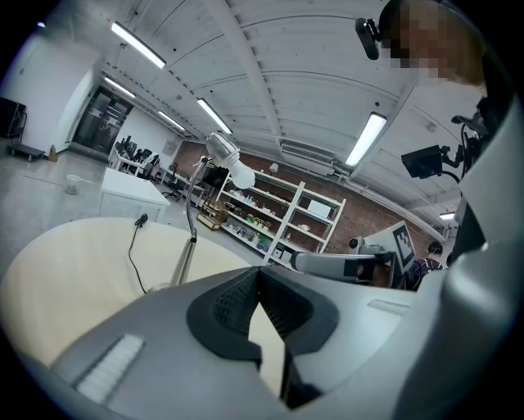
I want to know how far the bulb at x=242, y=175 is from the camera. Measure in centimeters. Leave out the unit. 24.9
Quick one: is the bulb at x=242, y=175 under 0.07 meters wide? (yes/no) yes
